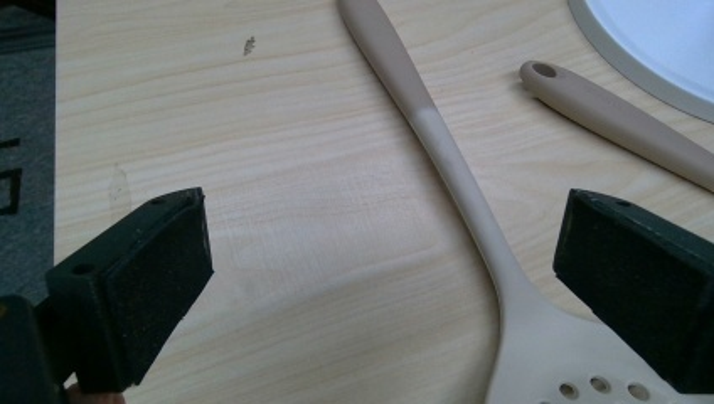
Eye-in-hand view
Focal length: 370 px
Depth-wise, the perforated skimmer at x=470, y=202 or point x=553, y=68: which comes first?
The perforated skimmer at x=470, y=202.

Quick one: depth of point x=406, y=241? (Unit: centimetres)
17.7 centimetres.

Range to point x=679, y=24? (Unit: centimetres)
23.2 centimetres.

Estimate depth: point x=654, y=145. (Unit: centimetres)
19.2 centimetres.

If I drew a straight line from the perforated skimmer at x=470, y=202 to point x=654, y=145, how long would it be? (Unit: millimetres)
111 millimetres.

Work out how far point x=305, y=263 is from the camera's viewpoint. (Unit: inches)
6.7 inches.

